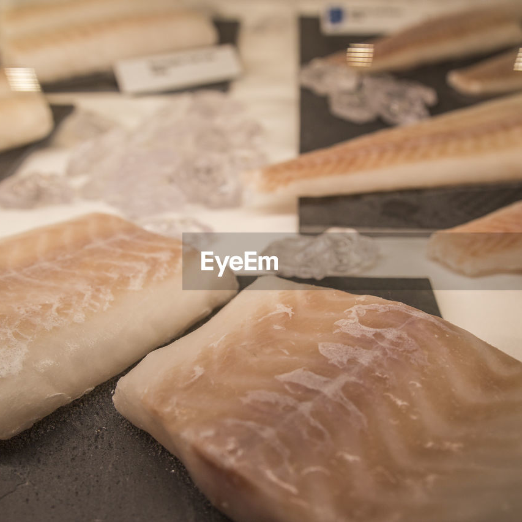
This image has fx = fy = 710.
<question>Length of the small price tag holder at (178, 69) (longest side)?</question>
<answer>approx. 89 millimeters</answer>
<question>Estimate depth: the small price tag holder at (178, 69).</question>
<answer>approx. 508 millimeters</answer>
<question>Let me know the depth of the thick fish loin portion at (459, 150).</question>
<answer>approx. 410 millimeters</answer>
